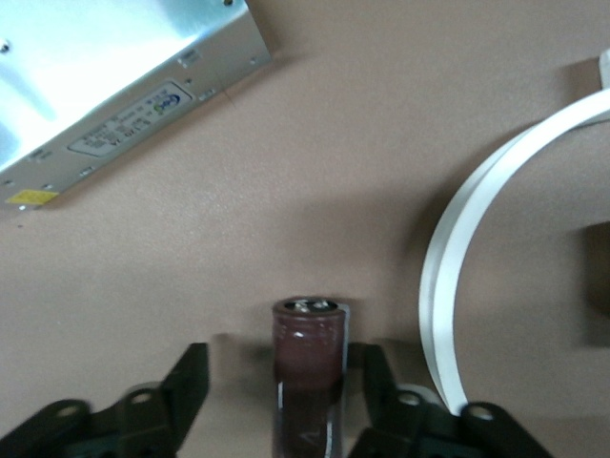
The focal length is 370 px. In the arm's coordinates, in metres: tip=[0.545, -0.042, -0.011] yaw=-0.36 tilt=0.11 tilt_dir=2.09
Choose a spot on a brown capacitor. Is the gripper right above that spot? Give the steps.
Brown capacitor: at (307, 367)
Where the gripper would land: (284, 372)
Gap right in the picture ~ 0.013 m
Gap up in the picture ~ 0.016 m
Picture right, in the arm's axes = (cos(yaw), sin(yaw)) = (cos(-0.36), sin(-0.36)) = (0.936, -0.352)
Picture up, in the arm's axes = (-sin(yaw), cos(yaw)) = (0.352, 0.936)
Move = gap right * picture right + gap up * picture up = 0.013 * (0.936, -0.352) + 0.016 * (0.352, 0.936) = (0.018, 0.010) m
Goal = tip + move = (0.545, -0.042) + (0.018, 0.010) = (0.563, -0.032) m
Distance to move = sqrt(0.018**2 + 0.010**2) = 0.021 m
Lined up (within 0.02 m)? 0.021 >= 0.02, so no
